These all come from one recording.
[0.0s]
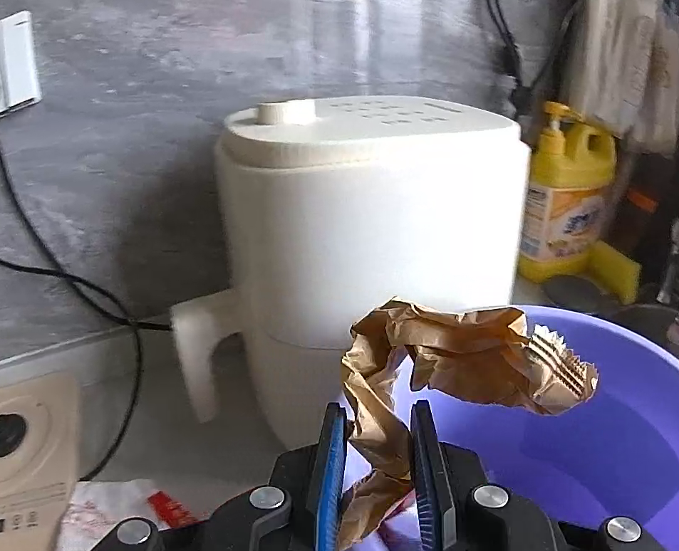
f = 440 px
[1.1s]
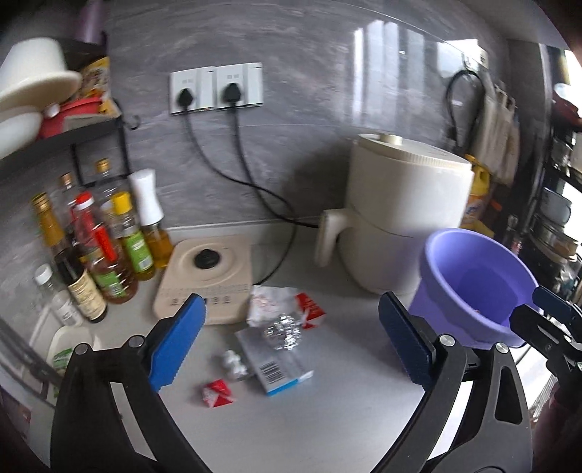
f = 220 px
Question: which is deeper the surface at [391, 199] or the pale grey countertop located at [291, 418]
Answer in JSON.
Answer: {"result": "surface at [391, 199]"}

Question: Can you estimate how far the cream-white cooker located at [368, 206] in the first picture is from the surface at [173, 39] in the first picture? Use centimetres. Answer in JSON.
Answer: {"result_cm": 26.6}

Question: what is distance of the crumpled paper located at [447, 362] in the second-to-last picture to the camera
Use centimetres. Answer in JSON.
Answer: {"result_cm": 12.0}

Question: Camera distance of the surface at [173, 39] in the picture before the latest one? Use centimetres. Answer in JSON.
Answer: {"result_cm": 32.9}

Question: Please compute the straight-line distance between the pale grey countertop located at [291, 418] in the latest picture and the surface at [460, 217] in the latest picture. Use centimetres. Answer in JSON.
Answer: {"result_cm": 40.2}

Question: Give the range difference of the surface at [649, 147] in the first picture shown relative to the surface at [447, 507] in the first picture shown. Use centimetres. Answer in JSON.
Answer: {"result_cm": 43.0}

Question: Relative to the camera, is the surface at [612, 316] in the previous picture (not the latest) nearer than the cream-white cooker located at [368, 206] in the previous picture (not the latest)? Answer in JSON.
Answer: {"result": false}

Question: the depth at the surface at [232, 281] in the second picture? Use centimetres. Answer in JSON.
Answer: {"result_cm": 36.7}

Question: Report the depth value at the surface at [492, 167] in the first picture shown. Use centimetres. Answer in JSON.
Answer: {"result_cm": 23.6}

